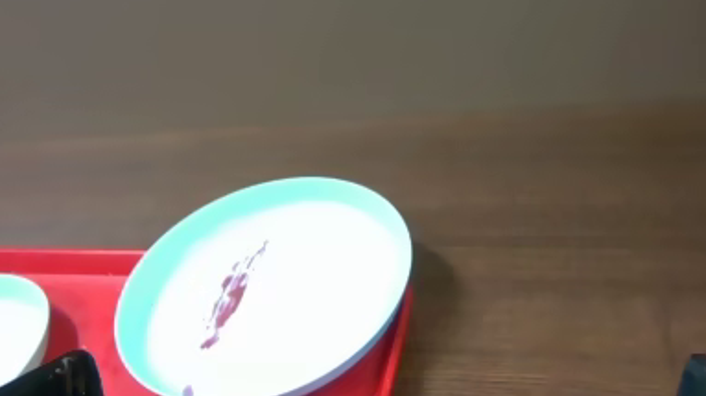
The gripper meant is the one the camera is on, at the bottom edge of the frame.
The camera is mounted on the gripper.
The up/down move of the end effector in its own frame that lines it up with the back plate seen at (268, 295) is 0.161 meters down.
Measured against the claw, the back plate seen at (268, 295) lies left.
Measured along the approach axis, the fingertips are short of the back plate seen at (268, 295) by 0.234 meters.
